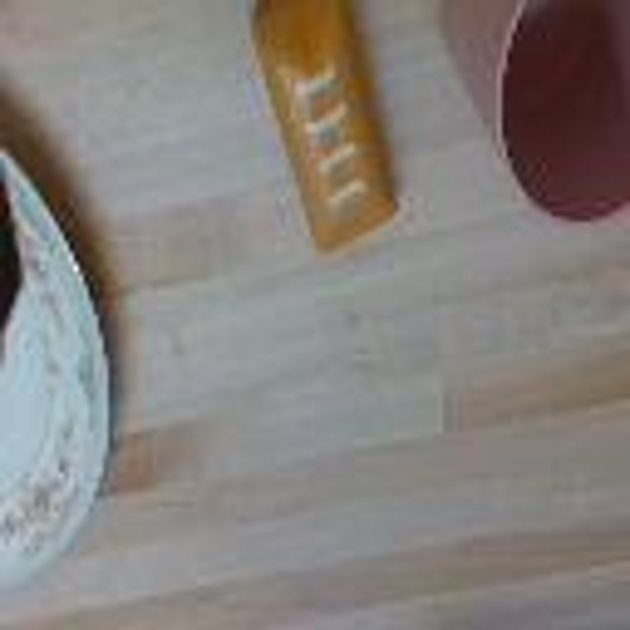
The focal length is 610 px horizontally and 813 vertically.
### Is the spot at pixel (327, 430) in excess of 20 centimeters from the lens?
Yes

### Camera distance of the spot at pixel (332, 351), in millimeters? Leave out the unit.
357

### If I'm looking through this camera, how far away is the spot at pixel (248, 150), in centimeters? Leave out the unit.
31.4

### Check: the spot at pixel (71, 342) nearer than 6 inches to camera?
No

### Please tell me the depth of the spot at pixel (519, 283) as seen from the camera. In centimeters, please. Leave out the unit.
34.3

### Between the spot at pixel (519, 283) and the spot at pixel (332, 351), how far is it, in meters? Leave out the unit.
0.110

